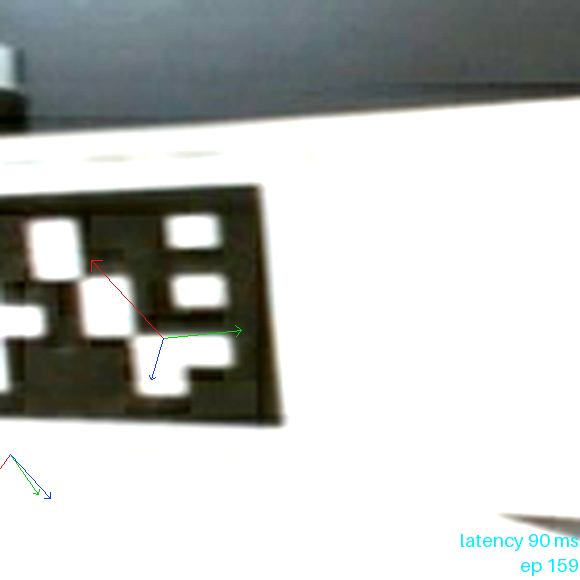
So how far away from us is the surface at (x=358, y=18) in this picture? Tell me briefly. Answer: Close to 25.0 cm.
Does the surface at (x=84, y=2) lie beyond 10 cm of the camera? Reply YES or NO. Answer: YES
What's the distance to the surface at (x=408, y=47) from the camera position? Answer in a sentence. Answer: The camera is 24.9 cm from the surface at (x=408, y=47).
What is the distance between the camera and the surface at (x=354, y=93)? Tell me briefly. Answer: 25.3 cm or so.
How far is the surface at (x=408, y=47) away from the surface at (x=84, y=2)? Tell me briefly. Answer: Just about 7.8 cm.
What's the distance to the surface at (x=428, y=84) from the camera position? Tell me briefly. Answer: About 24.9 cm from the camera.
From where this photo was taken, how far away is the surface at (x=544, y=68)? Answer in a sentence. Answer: Its depth is about 24.3 cm.
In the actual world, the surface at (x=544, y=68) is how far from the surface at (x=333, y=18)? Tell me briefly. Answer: About 5.1 cm apart.
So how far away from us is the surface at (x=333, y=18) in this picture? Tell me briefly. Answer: Close to 25.2 cm.
